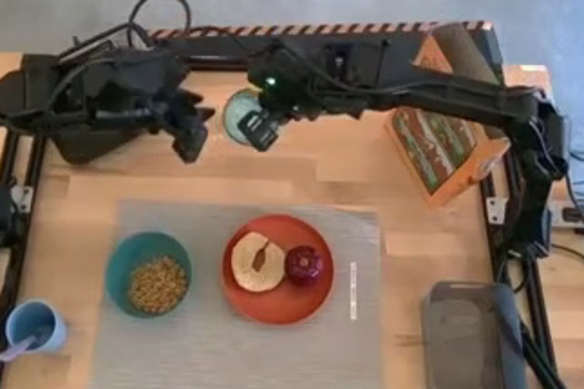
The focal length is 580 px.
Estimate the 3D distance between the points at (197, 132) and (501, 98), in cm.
36.3
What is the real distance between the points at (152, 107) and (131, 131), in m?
0.042
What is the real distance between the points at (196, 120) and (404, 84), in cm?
26.1
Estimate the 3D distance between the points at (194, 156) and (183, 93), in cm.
12.3
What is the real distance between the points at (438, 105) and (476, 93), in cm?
4.4
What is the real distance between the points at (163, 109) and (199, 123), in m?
0.058
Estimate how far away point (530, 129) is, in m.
0.662
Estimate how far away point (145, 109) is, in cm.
73.9
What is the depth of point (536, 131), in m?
0.662
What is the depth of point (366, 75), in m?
0.659
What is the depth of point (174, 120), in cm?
76.9
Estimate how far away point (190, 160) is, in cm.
75.0
